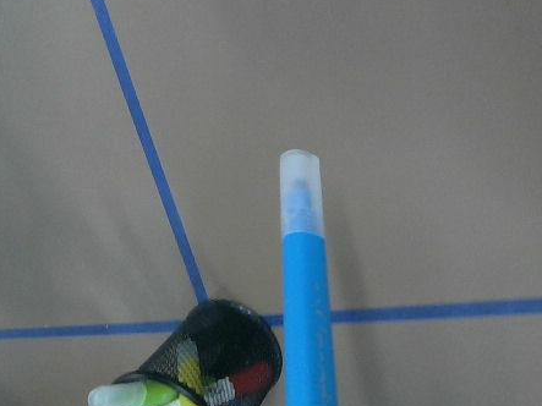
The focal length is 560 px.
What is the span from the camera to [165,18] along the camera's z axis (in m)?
0.353

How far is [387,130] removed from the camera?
0.324 meters

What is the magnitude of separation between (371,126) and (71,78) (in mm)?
214

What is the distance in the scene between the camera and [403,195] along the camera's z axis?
33.3 centimetres

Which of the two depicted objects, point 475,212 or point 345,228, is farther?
point 345,228

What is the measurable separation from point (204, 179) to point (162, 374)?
0.129m

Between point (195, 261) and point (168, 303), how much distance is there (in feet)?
0.162

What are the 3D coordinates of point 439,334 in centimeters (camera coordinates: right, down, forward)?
(10.6, 8.3, 35.5)

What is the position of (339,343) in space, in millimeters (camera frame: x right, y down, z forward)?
(47, 96, 386)

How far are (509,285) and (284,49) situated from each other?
190 millimetres

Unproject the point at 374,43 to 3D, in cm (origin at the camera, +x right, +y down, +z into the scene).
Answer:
(5.7, -8.7, 31.0)

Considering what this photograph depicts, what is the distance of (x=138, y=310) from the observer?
1.471 feet

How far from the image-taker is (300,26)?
323 millimetres

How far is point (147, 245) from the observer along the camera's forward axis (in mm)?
421

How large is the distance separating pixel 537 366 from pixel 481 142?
142 mm

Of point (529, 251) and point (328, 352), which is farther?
point (529, 251)

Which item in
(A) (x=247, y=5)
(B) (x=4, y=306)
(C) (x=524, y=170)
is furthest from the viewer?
(B) (x=4, y=306)

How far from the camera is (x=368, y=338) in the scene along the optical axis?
0.376 meters

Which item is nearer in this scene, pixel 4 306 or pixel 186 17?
pixel 186 17

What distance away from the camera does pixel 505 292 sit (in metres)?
0.330

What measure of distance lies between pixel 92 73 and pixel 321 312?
0.941 ft

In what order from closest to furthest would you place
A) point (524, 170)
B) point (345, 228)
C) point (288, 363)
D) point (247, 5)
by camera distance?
point (288, 363), point (524, 170), point (247, 5), point (345, 228)

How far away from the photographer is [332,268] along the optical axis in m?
0.368
